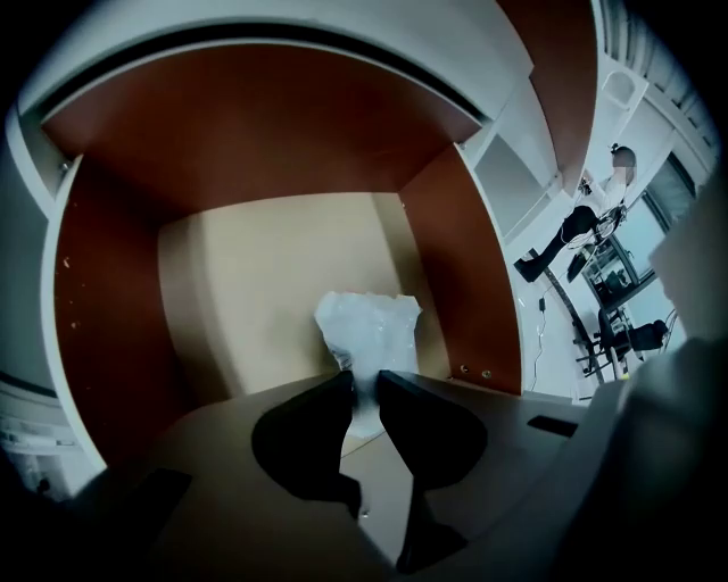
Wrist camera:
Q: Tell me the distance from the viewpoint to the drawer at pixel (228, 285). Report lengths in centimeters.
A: Its depth is about 13.8 cm.
